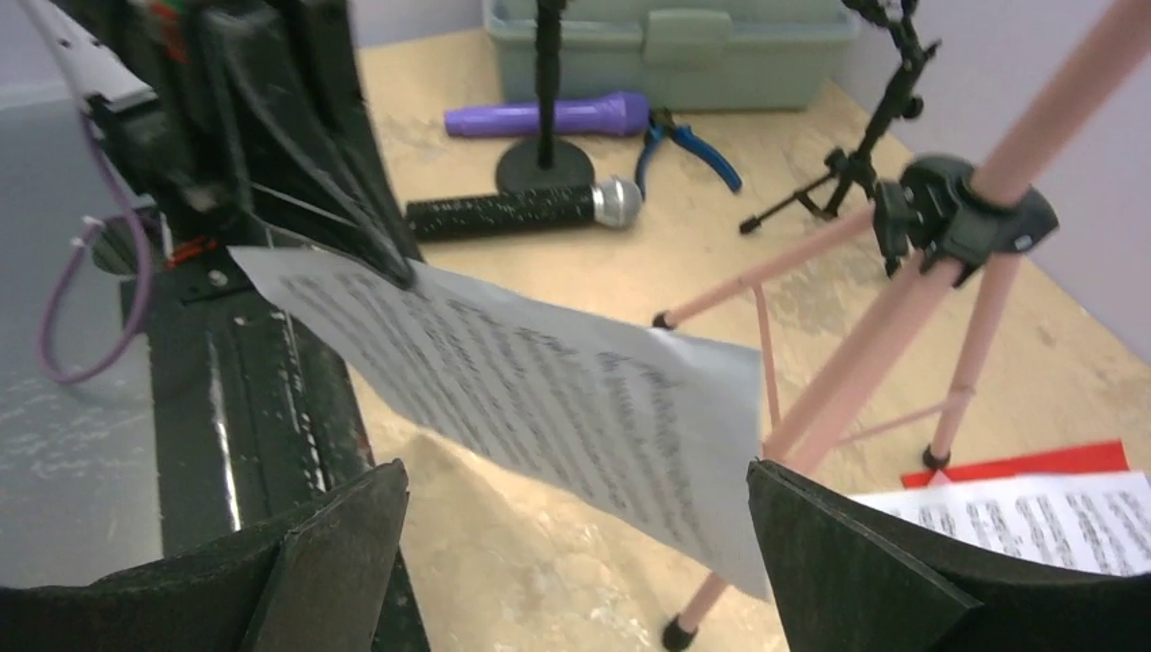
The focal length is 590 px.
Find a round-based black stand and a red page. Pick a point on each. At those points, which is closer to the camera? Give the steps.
Round-based black stand: at (521, 175), depth ≈ 63.1 cm
Red page: at (1097, 458), depth ≈ 50.3 cm
Depths: 50.3 < 63.1
Closer: red page
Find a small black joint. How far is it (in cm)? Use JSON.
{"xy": [937, 462], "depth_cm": 48.2}
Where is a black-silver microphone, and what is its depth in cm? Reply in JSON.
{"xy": [501, 213], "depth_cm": 57.9}
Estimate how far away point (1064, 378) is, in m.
0.553
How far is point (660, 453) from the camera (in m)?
0.248
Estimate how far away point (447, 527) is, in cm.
44.1
